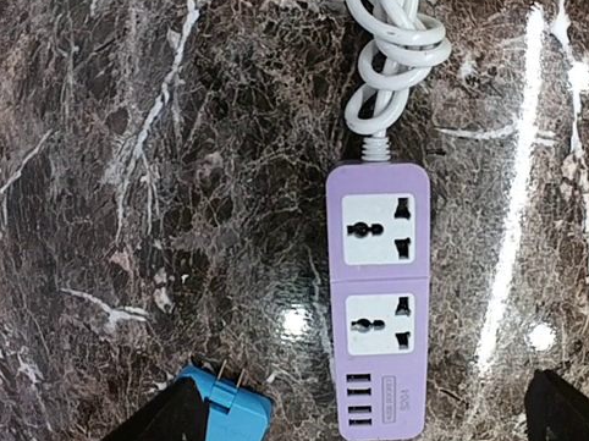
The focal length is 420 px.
Guess how far the blue plug is from the lens. In centimetres, please.
22.3

lateral delta fingertips to the blue plug
In centimetres, please.
7.4 left

